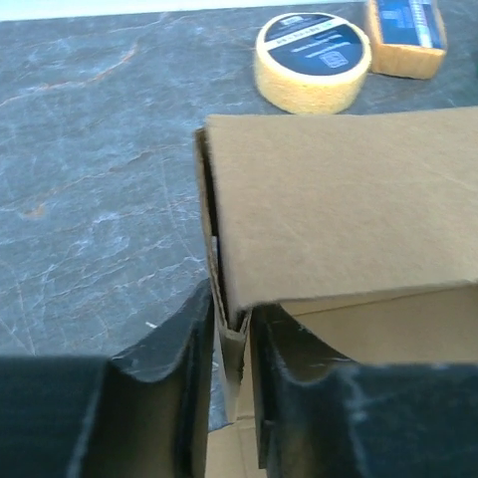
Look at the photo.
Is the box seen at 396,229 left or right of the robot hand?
The box seen at 396,229? right.
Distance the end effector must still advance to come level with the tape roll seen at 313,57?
Around 27.0 cm to go.
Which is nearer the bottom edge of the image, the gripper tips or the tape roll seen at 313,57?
The gripper tips are closer to the bottom edge than the tape roll seen at 313,57.
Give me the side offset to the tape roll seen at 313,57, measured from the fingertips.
7.2 cm to the right to line up with the tape roll seen at 313,57.
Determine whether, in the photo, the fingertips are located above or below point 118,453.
In the photo, the fingertips are above point 118,453.
